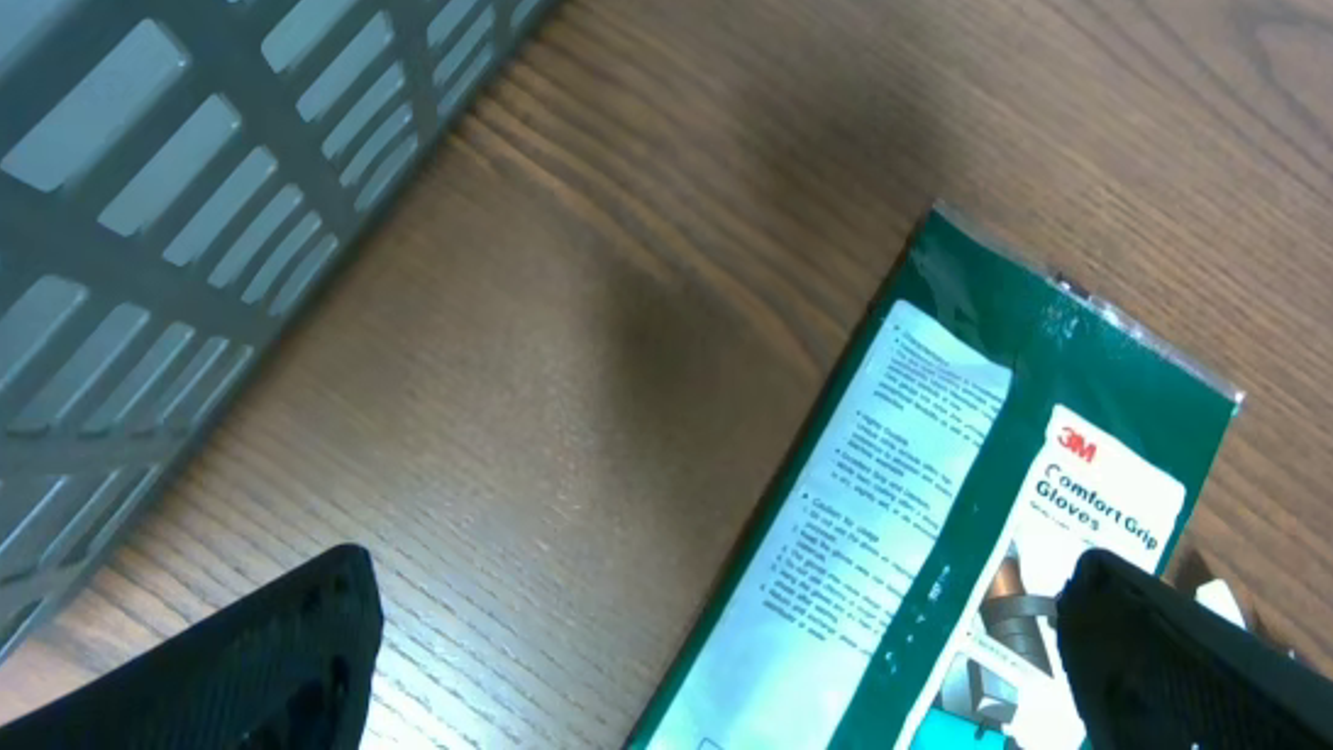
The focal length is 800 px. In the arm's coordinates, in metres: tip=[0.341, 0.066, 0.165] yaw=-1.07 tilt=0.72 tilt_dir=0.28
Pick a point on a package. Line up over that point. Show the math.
Package: at (1007, 445)
Going straight down, the gripper lands at: (609, 541)
Gap right in the image: about 0.137 m
Gap up in the image: about 0.033 m
Image right, in the arm's axes = (cos(yaw), sin(yaw)) = (cos(-1.07), sin(-1.07)) = (0.480, -0.877)
Image up, in the arm's axes = (-sin(yaw), cos(yaw)) = (0.877, 0.480)
Move = gap right * image right + gap up * image up = 0.137 * (0.480, -0.877) + 0.033 * (0.877, 0.480) = (0.095, -0.104) m
Target = tip + move = (0.341, 0.066) + (0.095, -0.104) = (0.436, -0.038) m
Length of the move = sqrt(0.095^2 + (-0.104)^2) = 0.141 m
Lined up before the move (within 0.02 m)? 0.141 >= 0.02, so no
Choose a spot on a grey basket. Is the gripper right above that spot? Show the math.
Grey basket: at (218, 32)
Going straight down, the gripper lands at: (609, 541)
Gap right in the image: about -0.072 m
Gap up in the image: about 0.078 m
Image right, in the arm's axes = (cos(yaw), sin(yaw)) = (cos(-1.07), sin(-1.07)) = (0.480, -0.877)
Image up, in the arm's axes = (-sin(yaw), cos(yaw)) = (0.877, 0.480)
Move = gap right * image right + gap up * image up = -0.072 * (0.480, -0.877) + 0.078 * (0.877, 0.480) = (0.034, 0.101) m
Target = tip + move = (0.341, 0.066) + (0.034, 0.101) = (0.375, 0.167) m
Length of the move = sqrt(0.034^2 + 0.101^2) = 0.107 m
Lined up (within 0.02 m)? 0.107 >= 0.02, so no
